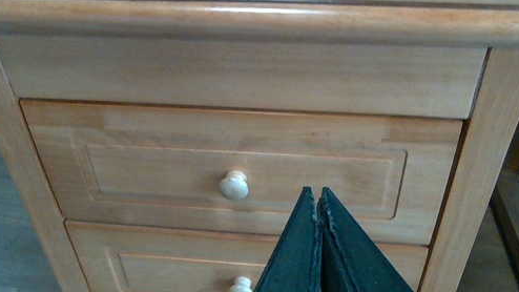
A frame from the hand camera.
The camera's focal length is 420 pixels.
[request] Jaw opening for the round drawer knob near <233, 185>? Reply in plain English.
[reply] Best guess: 2.3 centimeters.
[request] Based on this photo, what's the distance between the round drawer knob near <233, 185> and the wooden nightstand near <149, 62>? Reply in plain English.
[reply] About 12.3 centimeters.
[request] Depth reading at the round drawer knob near <233, 185>? Reply in plain English.
[reply] Somewhere near 35.2 centimeters.
